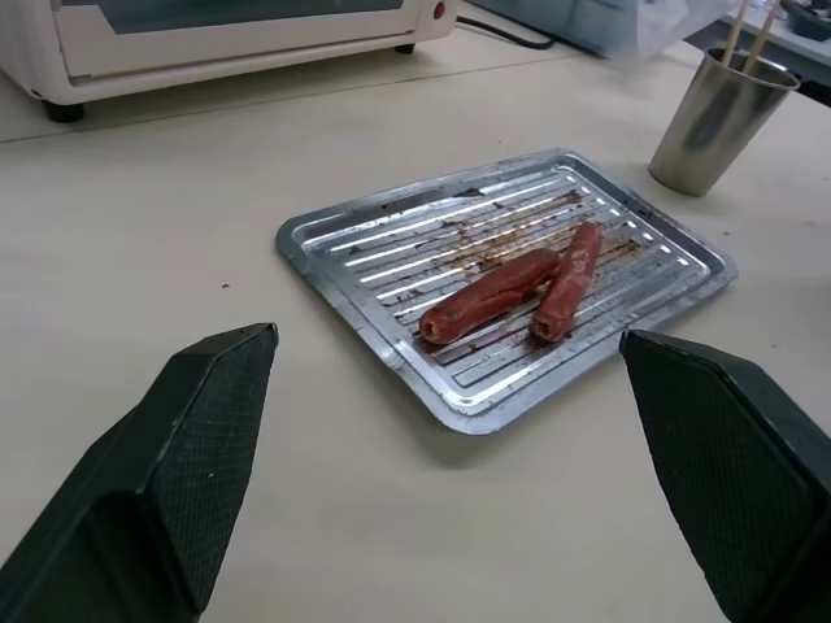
Input: If the cup is dragged toward the reddish-brown sausage, which side of the cup leads, right or left?
Output: left
Input: If the image were flipped only top to bottom, which side of the cup would the reddish-brown sausage be on, left or right?
Output: left
Input: In top-left-origin pixel coordinates, is the y of the cup minus the y of the reddish-brown sausage positive or negative?
Output: negative
Input: A caption banner slides in from one edge of the photo. From which edge, bottom or top, must it come to cover the cup before the reddish-brown sausage?
Output: top
